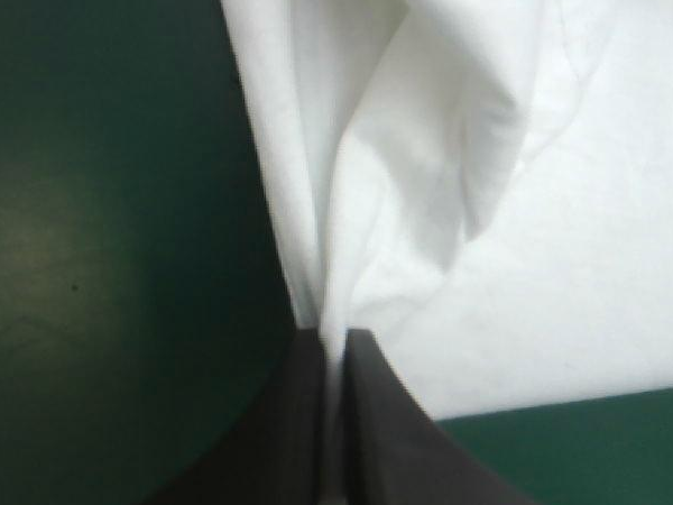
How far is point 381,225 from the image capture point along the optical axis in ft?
0.503

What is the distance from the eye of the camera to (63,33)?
13.6 cm

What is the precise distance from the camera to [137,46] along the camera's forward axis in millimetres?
139

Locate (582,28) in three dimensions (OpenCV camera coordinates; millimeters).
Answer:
(67, -61, 150)

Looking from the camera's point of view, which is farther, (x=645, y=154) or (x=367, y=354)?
(x=645, y=154)

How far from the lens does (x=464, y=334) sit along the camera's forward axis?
0.534 ft

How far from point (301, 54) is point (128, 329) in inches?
3.47

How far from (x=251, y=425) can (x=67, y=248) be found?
93 millimetres

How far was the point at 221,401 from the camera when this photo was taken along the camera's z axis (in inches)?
6.36

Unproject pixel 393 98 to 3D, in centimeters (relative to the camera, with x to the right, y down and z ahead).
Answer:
(1.5, -4.2, 14.8)

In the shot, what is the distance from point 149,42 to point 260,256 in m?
0.062

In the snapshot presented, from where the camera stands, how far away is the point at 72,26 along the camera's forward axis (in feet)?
0.445

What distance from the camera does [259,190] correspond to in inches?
5.89

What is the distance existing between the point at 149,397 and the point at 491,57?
131 mm

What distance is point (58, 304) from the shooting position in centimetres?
15.1

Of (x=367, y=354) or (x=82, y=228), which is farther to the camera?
(x=82, y=228)

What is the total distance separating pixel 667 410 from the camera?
6.94 inches

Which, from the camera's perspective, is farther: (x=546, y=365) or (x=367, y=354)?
(x=546, y=365)

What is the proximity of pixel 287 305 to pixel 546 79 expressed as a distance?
0.313ft

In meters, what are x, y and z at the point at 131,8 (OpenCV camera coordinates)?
(-0.051, -0.061, 0.137)

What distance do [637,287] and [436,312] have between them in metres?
0.062
